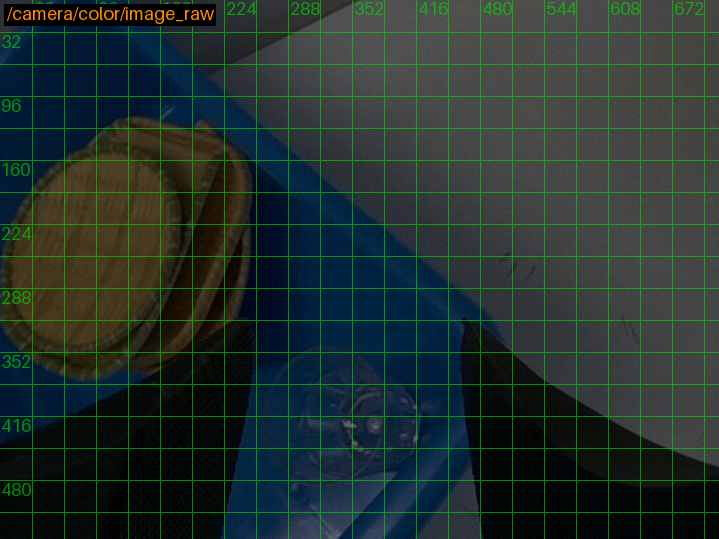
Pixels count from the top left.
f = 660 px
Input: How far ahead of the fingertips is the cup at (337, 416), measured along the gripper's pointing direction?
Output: 12 cm
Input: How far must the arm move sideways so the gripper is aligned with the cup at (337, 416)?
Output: left 2 cm
